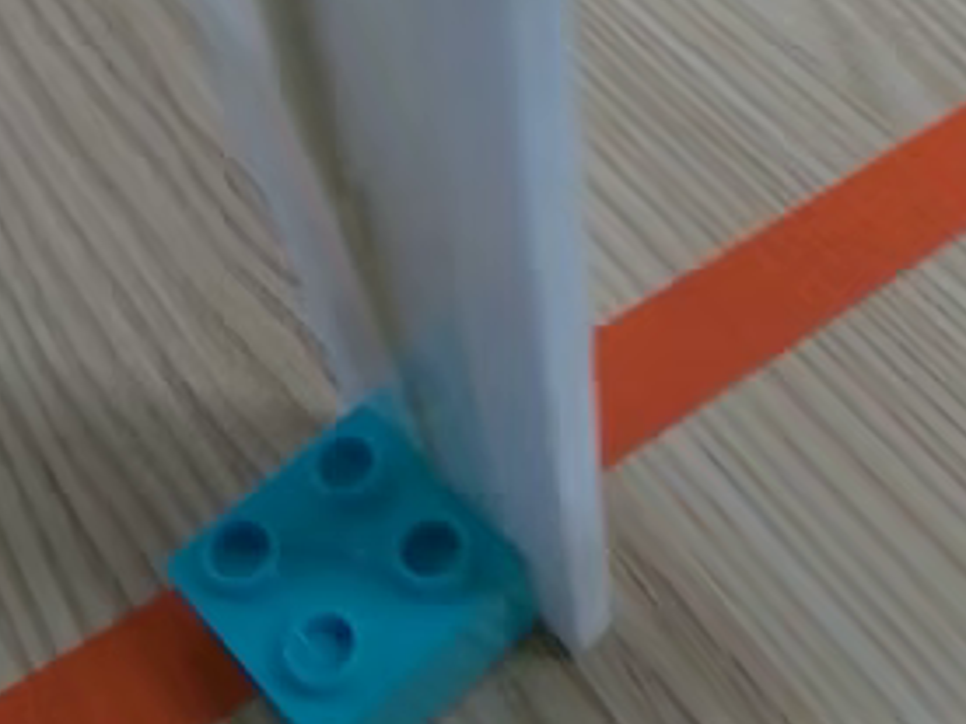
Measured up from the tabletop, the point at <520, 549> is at 0.7 inches.
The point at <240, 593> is 0.7 inches above the tabletop.
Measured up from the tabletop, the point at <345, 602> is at 0.7 inches.
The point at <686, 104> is 0.0 inches above the tabletop.
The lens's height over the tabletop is 6.8 inches.
